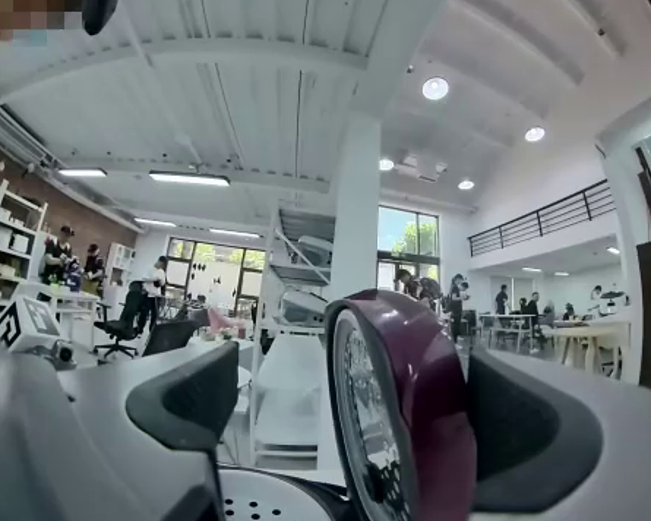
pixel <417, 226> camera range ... 7302 mm
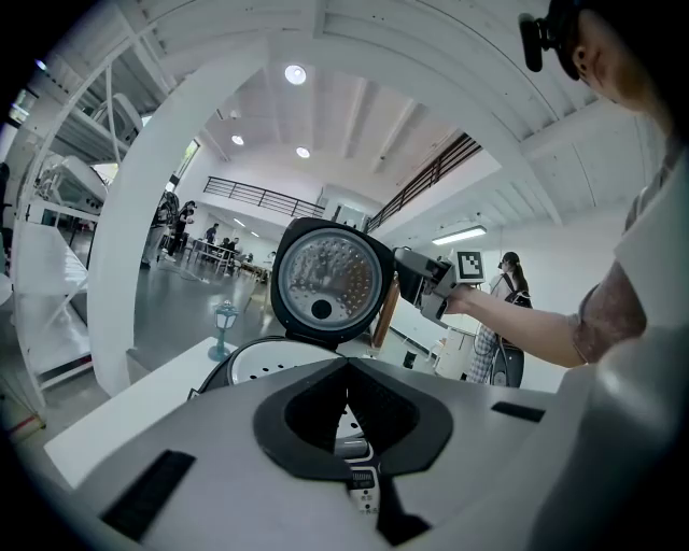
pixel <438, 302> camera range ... 276 mm
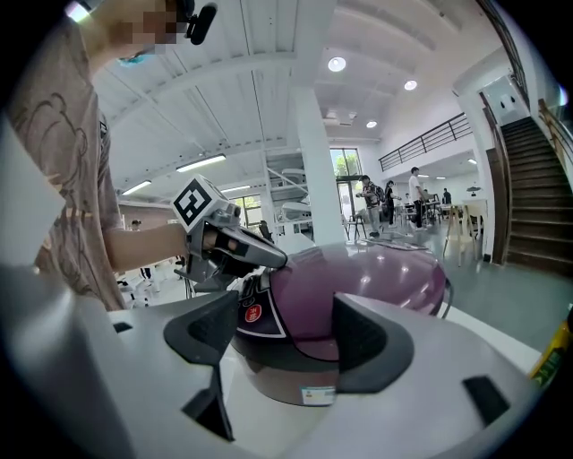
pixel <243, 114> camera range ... 1839 mm
